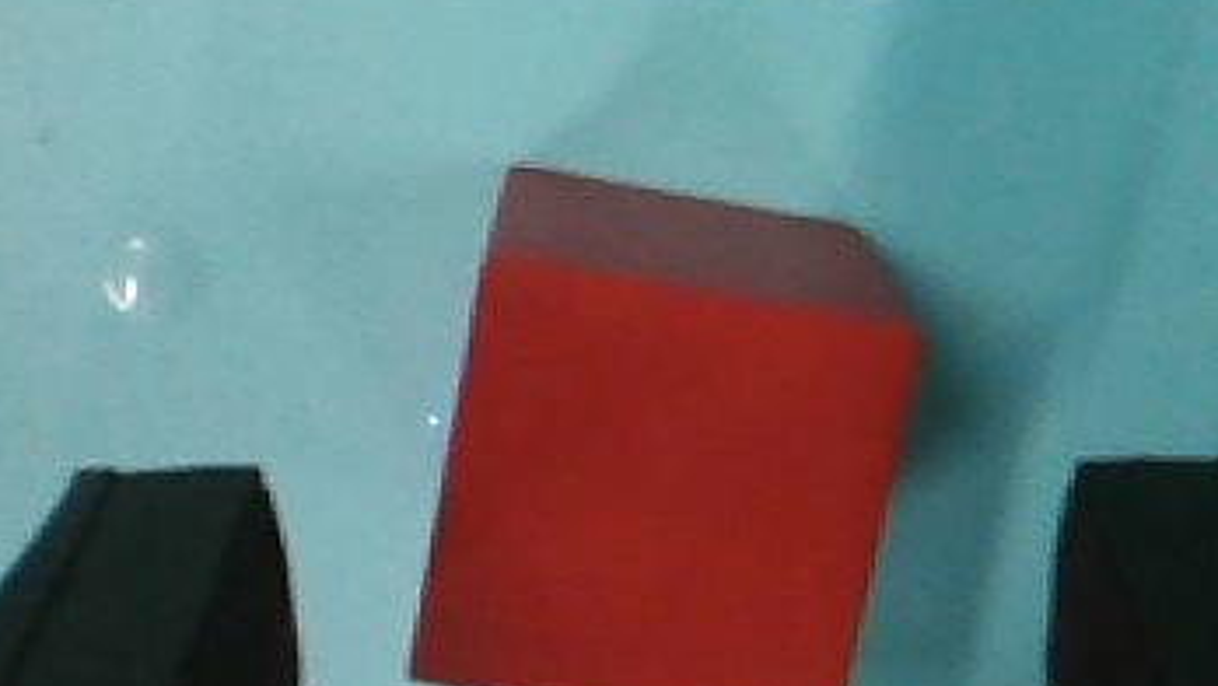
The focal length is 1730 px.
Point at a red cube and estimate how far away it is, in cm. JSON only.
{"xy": [691, 376], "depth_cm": 12.5}
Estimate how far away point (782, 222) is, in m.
0.162
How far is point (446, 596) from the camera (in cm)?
12.6
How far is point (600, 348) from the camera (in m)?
0.125
